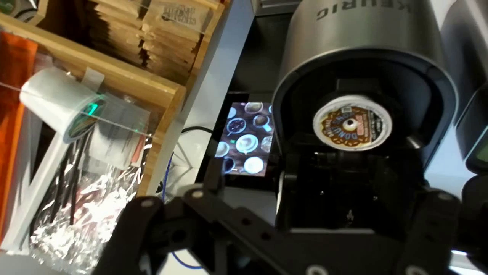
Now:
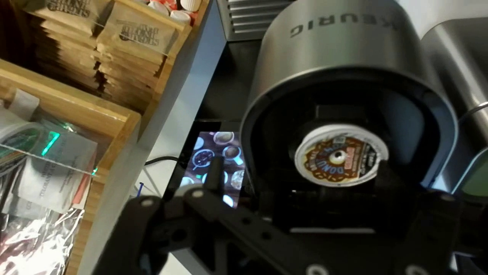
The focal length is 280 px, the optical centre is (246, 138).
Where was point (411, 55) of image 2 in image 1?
[421, 36]
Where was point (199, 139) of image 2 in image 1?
[232, 109]
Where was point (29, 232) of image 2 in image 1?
[98, 184]
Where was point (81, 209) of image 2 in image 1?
[138, 167]
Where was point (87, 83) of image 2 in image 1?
[133, 60]
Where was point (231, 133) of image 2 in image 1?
[261, 104]
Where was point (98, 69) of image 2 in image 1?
[142, 47]
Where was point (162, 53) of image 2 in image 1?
[200, 31]
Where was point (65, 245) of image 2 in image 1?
[127, 195]
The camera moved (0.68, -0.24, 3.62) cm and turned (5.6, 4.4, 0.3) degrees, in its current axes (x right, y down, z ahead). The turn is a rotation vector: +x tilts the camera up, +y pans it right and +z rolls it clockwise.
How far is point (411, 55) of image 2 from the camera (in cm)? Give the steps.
In image 1: (421, 36)
Lens distortion: small
With the camera's turn undone = (421, 36) rotated by (-5.6, -4.4, -0.3) degrees = (387, 69)
Parallax in x = 387 − 411 = -24 px
Pixels from centre = 387 − 246 = 141 px
Depth = (focal length × move right − pixels from centre × move ahead) / parallax = (280 × 0.68 − 141 × 3.62) / (-24) = (190.4 − 510.42) / (-24) = -320.02 / (-24) = 13.3 cm
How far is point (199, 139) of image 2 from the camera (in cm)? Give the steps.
In image 1: (232, 109)
Lens distortion: small
With the camera's turn undone = (232, 109) rotated by (-5.6, -4.4, -0.3) degrees = (210, 137)
Parallax in x = 210 − 199 = 11 px
Pixels from centre = 210 − 246 = -36 px
Depth = (focal length × move right − pixels from centre × move ahead) / parallax = (280 × 0.68 − (-36) × 3.62) / 11 = (190.4 − (-130.32)) / 11 = 320.72 / 11 = 29.2 cm
